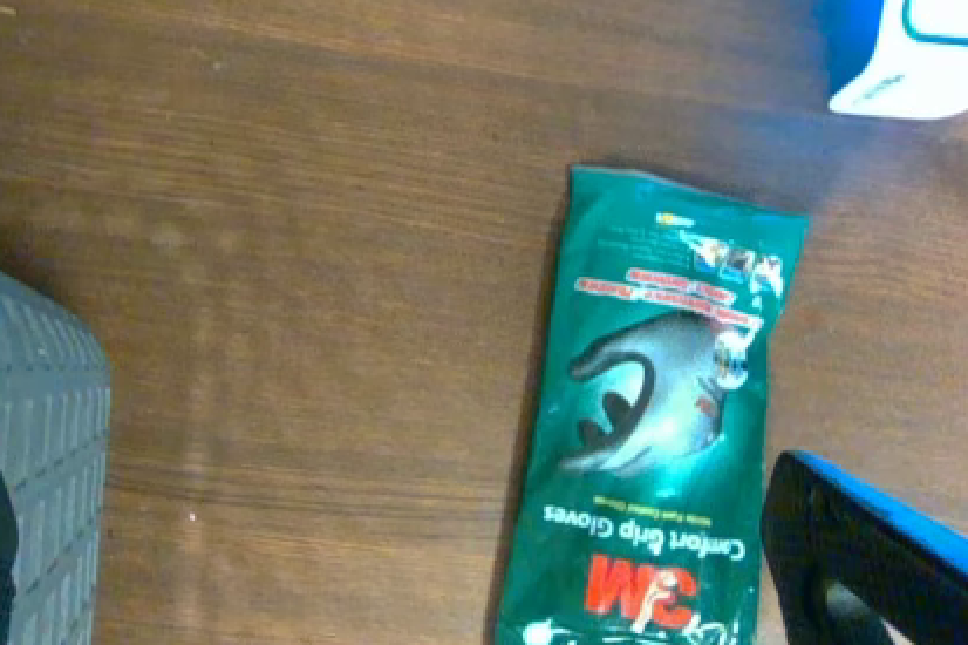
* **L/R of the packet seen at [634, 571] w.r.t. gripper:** Right.
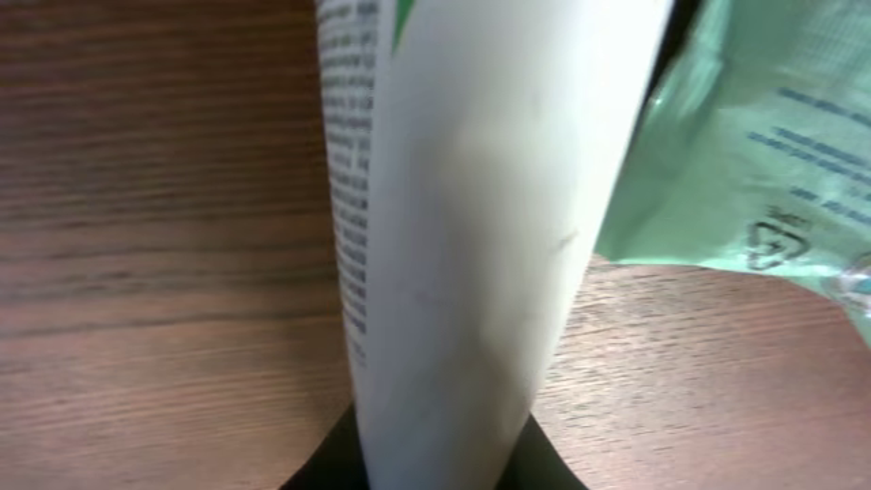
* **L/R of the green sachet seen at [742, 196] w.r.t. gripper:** Right.
